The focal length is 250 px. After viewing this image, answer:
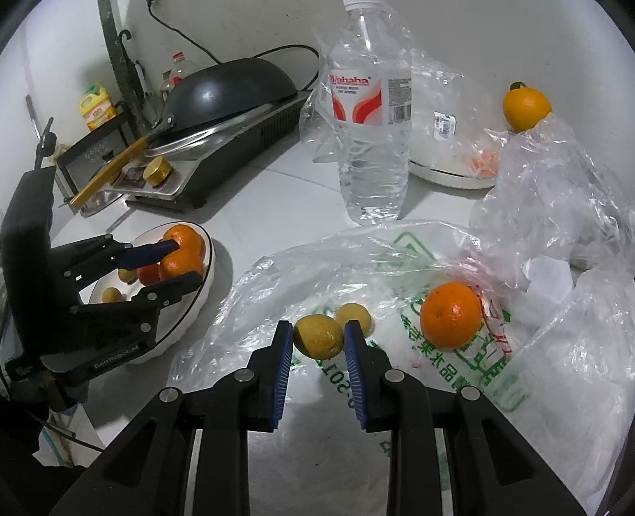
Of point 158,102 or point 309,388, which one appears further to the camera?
point 158,102

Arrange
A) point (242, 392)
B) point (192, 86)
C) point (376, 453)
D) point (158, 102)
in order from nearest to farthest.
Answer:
point (242, 392) < point (376, 453) < point (192, 86) < point (158, 102)

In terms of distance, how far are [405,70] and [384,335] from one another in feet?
0.682

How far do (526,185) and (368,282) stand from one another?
14.2cm

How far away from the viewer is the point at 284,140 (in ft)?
1.530

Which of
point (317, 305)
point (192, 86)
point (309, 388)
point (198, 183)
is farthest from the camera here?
point (192, 86)

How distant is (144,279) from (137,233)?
0.171m

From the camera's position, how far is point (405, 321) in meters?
0.178

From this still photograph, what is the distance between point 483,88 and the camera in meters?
0.196

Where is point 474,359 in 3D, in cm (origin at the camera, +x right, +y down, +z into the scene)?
(11.2, 7.2, 14.5)

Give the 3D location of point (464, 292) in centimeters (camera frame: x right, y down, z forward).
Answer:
(9.5, 2.2, 14.3)

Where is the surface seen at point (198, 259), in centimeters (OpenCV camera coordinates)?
(-10.6, 0.1, 20.9)

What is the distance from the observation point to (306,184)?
0.336 metres

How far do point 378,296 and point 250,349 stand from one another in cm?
10.4

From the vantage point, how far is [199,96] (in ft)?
1.113

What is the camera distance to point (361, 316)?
0.552ft

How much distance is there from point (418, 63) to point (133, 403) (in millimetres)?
460

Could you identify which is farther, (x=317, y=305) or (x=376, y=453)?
(x=317, y=305)

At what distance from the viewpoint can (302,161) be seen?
1.269ft

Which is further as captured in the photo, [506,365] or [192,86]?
[192,86]

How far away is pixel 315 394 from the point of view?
154mm

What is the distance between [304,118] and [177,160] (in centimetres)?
19.0

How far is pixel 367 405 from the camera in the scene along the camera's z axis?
0.068 metres
